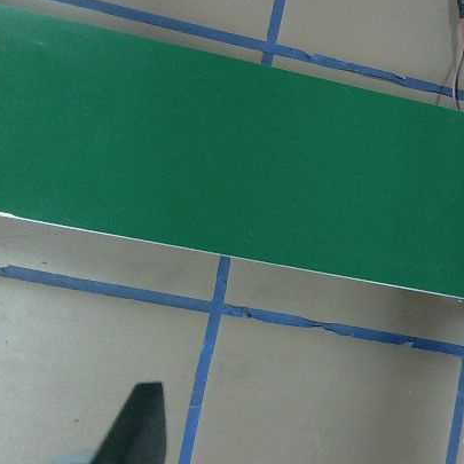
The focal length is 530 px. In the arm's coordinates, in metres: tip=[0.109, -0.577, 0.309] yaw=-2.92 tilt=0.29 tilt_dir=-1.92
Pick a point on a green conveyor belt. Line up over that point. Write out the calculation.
Green conveyor belt: pixel (53, 120)
Spot straight below the gripper: (241, 313)
Gap right in the image: about -0.142 m
Gap up in the image: about 0.149 m
Image right, in the arm's axes = (cos(yaw), sin(yaw)) = (cos(-2.92), sin(-2.92)) = (-0.976, -0.220)
Image up, in the arm's axes = (-sin(yaw), cos(yaw)) = (0.220, -0.976)
Move = gap right * image right + gap up * image up = -0.142 * (-0.976, -0.220) + 0.149 * (0.220, -0.976) = (0.171, -0.114) m
Target = tip + move = (0.109, -0.577) + (0.171, -0.114) = (0.280, -0.691) m
Length of the move = sqrt(0.171^2 + (-0.114)^2) = 0.206 m
Lined up before moving (within 0.02 m)? 0.206 >= 0.02, so no
